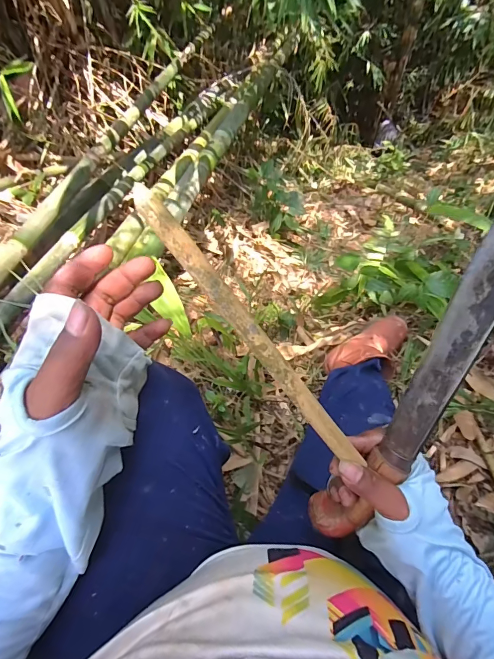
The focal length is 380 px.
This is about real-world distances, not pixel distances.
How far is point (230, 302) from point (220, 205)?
234.6cm

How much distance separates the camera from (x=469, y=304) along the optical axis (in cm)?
28.0

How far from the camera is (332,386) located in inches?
31.96

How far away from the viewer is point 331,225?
8.109 ft

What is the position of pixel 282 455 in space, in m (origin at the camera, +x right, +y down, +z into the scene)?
(0.070, 0.249, 0.742)

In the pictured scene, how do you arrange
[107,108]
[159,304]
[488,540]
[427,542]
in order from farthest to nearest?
[107,108] > [159,304] > [488,540] > [427,542]

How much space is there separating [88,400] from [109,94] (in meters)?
2.631

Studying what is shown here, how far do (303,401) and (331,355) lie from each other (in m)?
0.767

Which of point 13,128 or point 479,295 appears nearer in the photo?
point 479,295

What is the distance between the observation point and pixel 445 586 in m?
0.300

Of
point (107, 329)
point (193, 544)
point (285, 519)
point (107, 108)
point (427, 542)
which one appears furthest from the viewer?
point (107, 108)

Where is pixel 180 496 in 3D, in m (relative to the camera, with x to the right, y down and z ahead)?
(-0.058, 0.145, 0.327)

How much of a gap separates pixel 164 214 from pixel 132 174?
154.7cm

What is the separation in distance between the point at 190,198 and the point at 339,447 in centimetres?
120.3

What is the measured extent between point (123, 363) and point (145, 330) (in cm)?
4.4

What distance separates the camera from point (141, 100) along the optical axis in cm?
168.8

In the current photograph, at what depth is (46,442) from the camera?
0.193 m

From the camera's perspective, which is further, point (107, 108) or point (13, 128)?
point (107, 108)

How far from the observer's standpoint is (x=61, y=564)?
0.253 metres

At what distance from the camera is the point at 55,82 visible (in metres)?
2.098

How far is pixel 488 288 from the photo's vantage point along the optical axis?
0.883 ft

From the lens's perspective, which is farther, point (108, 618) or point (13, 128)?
point (13, 128)

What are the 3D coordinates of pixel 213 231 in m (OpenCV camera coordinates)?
(-0.168, -0.489, 1.880)
